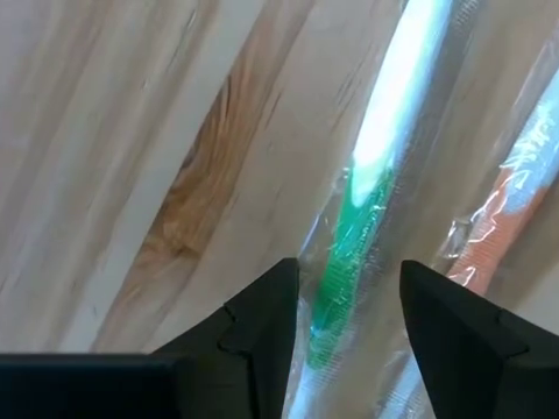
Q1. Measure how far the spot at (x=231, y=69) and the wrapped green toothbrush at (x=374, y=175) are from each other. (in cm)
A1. Approximately 4.8 cm.

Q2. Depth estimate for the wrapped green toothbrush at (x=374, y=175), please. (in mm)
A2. About 105 mm.

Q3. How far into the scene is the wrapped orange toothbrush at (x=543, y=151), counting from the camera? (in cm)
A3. Roughly 10.9 cm from the viewpoint.

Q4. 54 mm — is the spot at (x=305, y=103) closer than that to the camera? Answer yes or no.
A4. no

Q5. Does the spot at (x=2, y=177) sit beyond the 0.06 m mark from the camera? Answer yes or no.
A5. yes

